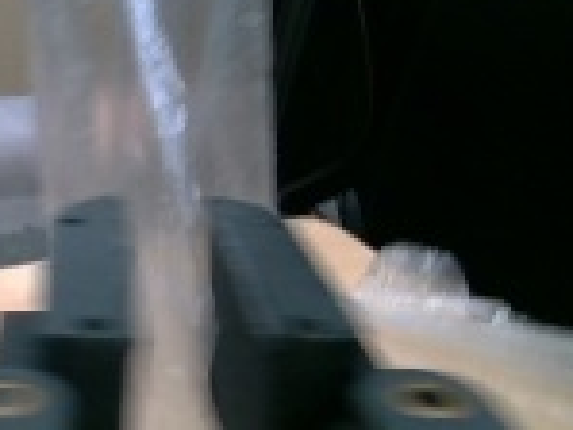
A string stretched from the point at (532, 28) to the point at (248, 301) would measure 1.32 m.
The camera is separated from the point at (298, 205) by 1.67 m.
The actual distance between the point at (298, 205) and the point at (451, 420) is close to 1.60 m.
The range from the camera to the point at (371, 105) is 1.60 m.
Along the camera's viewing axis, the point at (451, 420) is 0.07 m out.
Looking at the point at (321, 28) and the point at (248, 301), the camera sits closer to the point at (248, 301).
